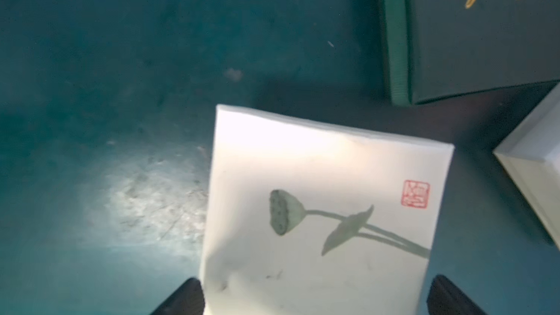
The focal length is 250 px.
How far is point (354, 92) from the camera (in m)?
0.137
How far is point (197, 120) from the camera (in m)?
0.128
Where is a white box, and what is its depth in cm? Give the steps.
Pixel: (311, 294)
Edge pixels: (206, 220), (426, 265)
Apparent size = sqrt((426 - 206)^2 + (265 - 220)^2) = 225 px
True size ≈ 8.4 cm
Distance from the camera = focal length * true size / apparent size = 250 * 8.4 / 225 = 9.3 cm
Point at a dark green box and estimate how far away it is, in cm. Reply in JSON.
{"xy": [466, 39], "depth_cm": 10.6}
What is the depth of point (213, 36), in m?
0.124
